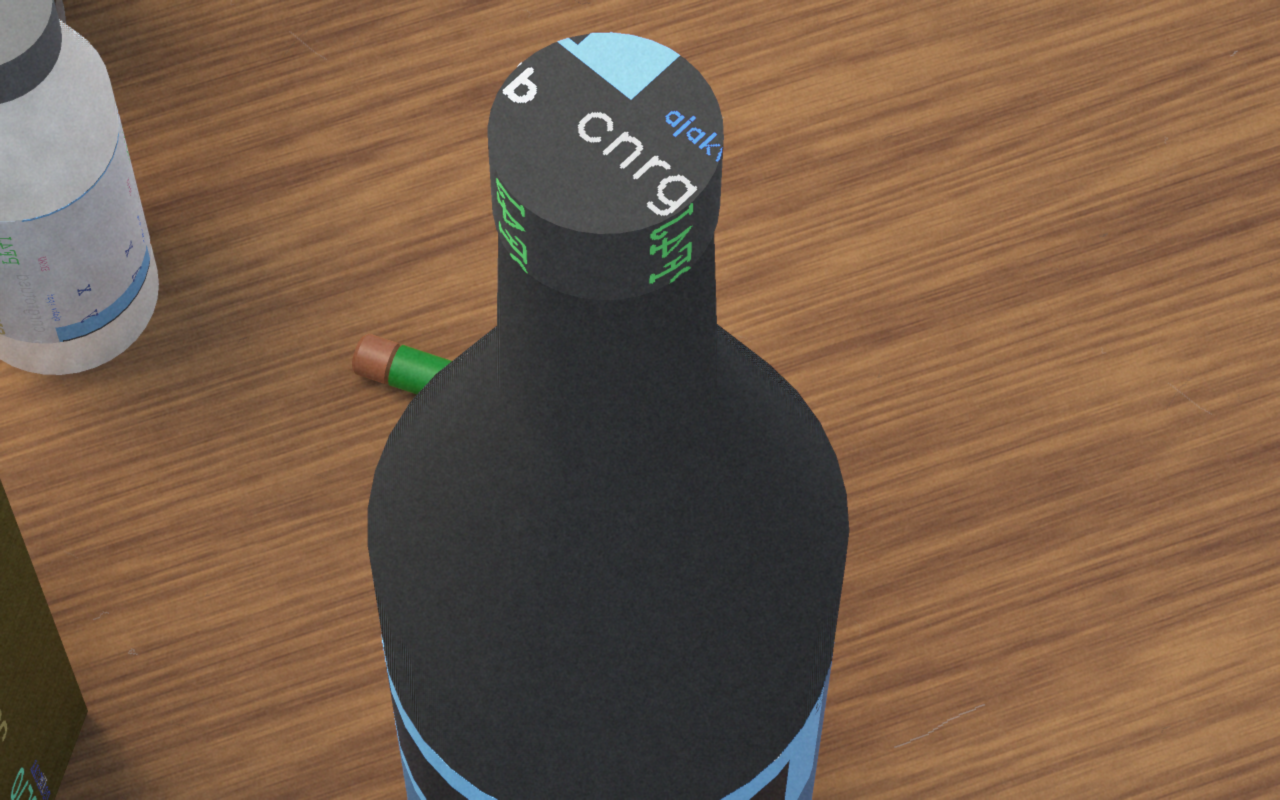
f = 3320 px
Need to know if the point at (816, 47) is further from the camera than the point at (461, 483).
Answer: Yes
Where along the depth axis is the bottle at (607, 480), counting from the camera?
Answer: Close to 47.2 centimeters.
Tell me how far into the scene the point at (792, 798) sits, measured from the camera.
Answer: Approximately 57.4 centimeters.
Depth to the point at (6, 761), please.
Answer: About 65.5 centimeters from the camera.
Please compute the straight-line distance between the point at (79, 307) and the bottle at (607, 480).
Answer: Close to 27.7 centimeters.
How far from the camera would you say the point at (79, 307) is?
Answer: The depth is 72.1 centimeters.
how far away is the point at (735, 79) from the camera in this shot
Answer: Estimated at 78.1 centimeters.
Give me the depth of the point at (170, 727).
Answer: I'd estimate 70.6 centimeters.
